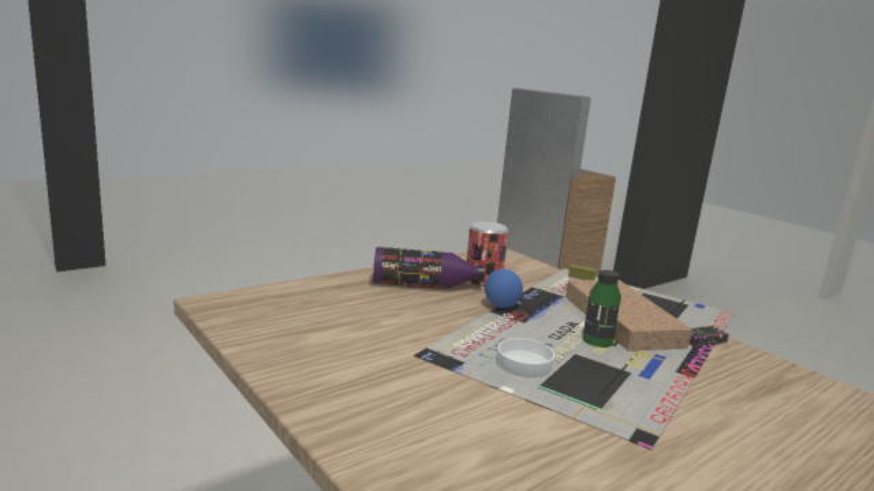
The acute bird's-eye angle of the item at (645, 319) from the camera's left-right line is 76°.
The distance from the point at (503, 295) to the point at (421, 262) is 164 millimeters.
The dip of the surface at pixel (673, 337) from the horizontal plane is 89°.
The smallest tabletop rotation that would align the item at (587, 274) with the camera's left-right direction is 24°.
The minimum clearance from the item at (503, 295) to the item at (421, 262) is 34 millimeters.
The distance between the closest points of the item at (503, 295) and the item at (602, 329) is 124 millimeters.
